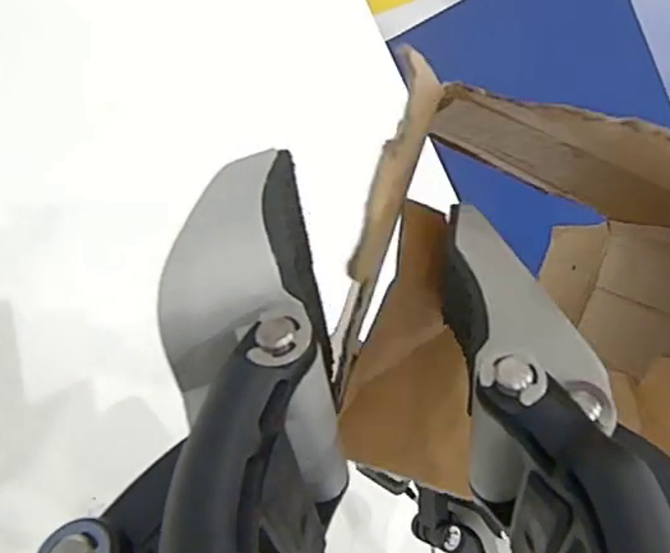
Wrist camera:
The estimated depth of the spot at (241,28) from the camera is 44 centimeters.
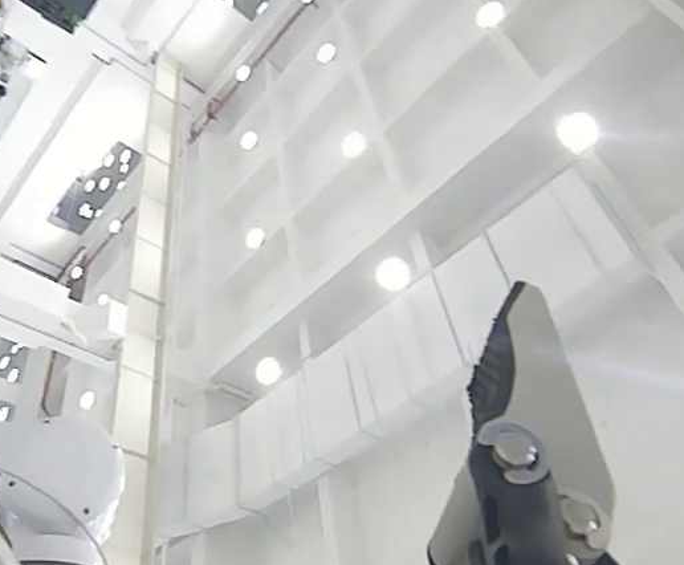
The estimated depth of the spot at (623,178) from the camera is 549 centimeters.
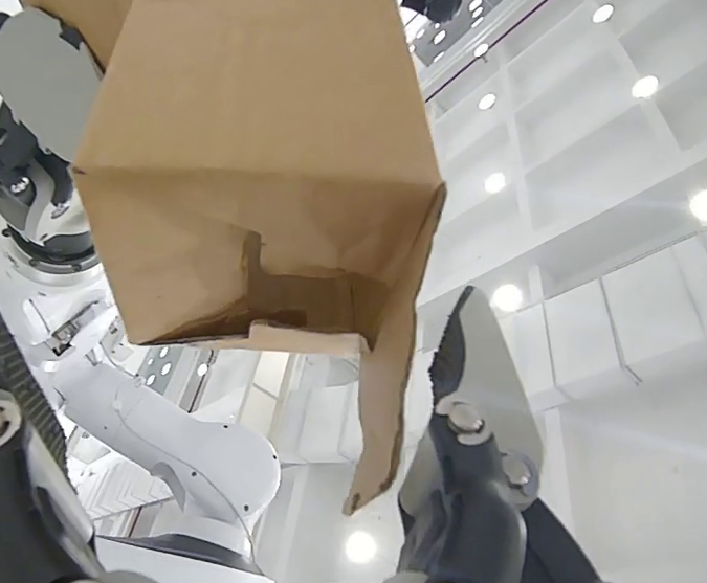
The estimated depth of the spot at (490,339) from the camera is 12 centimeters.
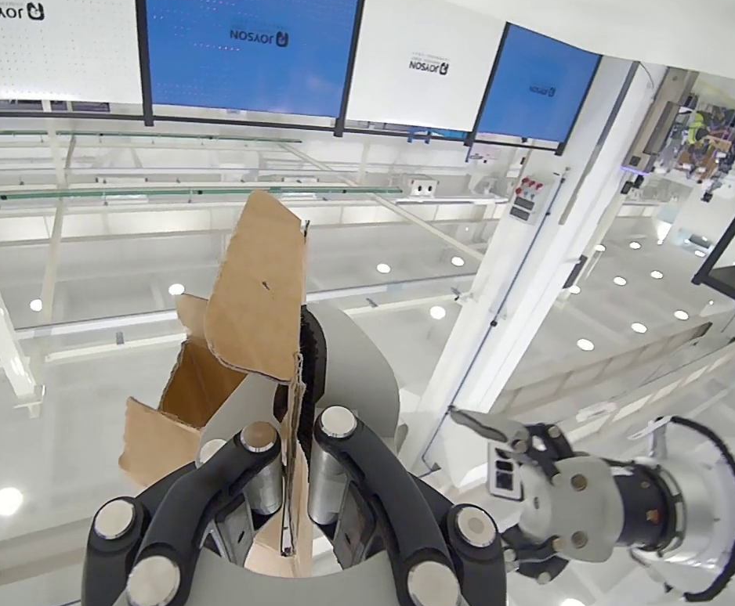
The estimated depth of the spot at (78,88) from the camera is 186 centimeters.
